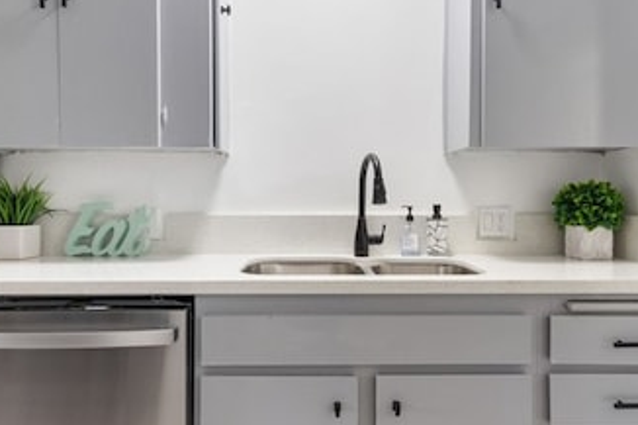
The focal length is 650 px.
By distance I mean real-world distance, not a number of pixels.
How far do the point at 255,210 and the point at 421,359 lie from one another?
0.97 metres

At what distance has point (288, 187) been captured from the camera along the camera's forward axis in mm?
2356

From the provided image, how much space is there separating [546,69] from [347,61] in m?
0.70

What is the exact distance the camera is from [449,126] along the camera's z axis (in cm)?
228

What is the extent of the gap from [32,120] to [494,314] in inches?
57.4

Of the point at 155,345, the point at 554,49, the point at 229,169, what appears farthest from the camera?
the point at 229,169

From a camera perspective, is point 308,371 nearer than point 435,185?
Yes

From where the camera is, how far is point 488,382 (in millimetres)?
1590

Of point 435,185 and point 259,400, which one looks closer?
point 259,400

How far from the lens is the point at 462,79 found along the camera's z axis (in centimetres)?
210

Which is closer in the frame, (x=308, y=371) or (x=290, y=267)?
(x=308, y=371)

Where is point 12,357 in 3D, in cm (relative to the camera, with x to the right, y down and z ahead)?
(-73, 34, 153)

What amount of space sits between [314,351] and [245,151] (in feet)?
3.22

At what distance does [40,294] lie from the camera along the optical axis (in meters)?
1.59

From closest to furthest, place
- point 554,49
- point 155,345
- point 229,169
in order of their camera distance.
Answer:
1. point 155,345
2. point 554,49
3. point 229,169

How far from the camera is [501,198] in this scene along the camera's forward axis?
235 cm

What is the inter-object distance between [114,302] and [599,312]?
3.97ft

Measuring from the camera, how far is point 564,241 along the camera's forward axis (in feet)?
7.52

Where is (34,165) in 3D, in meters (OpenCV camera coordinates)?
(-1.01, -0.16, 2.32)

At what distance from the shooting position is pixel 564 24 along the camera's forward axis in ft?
6.54

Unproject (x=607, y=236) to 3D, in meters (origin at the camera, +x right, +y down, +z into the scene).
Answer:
(0.93, 0.08, 2.10)

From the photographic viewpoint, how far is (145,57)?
1978 mm

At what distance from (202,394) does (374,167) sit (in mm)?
921
